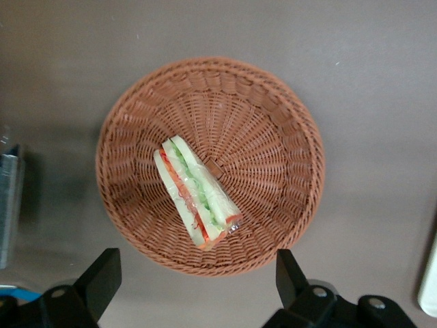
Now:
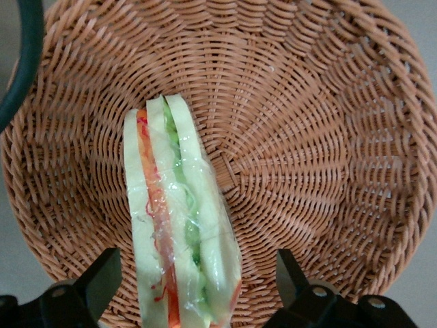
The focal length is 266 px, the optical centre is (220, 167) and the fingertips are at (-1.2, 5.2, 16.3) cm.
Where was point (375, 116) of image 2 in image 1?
[294, 139]
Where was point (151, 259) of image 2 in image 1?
[187, 213]
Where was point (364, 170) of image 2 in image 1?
[293, 167]
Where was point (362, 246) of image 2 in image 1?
[293, 209]
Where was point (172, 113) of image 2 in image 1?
[176, 146]
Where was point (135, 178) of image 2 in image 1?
[169, 183]
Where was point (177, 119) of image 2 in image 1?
[180, 148]
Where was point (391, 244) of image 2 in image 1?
[305, 206]
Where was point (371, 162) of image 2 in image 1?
[296, 163]
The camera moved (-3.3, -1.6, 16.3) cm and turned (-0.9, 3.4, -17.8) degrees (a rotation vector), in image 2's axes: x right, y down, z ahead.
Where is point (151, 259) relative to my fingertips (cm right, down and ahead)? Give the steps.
Same point in image 1: (187, 213)
Lens distortion: small
Without the rotation = (187, 213) rotated by (0.9, -3.4, 17.8) degrees = (159, 194)
Shift in y = 194 - 259 = -65 px
Pixels from centre = 194 - 167 = 27 px
Depth = (focal length * move down - pixels from centre * move ahead) / shift = (266 * (-1.6) - 27 * 16.3) / (-65) = (-425.6 - 440.1) / (-65) = -865.7 / (-65) = 13.3 cm
Right of the camera = (x - centre x) * depth / focal length = (151 - 220) * 13.3 / 266 = -3.5 cm
Down from the camera = (y - centre y) * depth / focal length = (259 - 167) * 13.3 / 266 = 4.6 cm
Offset = (right, down, depth) - fingertips = (-3.5, 4.6, 13.3) - (-1.2, 5.2, 16.3) = (-2.3, -0.6, -3.0) cm
Between the fingers? maybe
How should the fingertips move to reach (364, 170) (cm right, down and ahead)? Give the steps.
Same point in image 1: (293, 167)
Lens distortion: small
Without the rotation = (293, 167) rotated by (0.9, -3.4, 17.8) degrees = (274, 182)
Shift in x = 274 - 364 = -90 px
Pixels from centre = 274 - 220 = 54 px
Depth = (focal length * move right - pixels from centre * move ahead) / shift = (266 * (-3.3) - 54 * 16.3) / (-90) = (-877.8 - 880.2) / (-90) = -1758 / (-90) = 19.5 cm
Right of the camera ≈ 10.7 cm
Down from the camera ≈ 0.2 cm
Offset = (right, down, depth) - fingertips = (10.7, 0.2, 19.5) - (-1.2, 5.2, 16.3) = (11.9, -5.0, 3.2) cm
Between the fingers? no
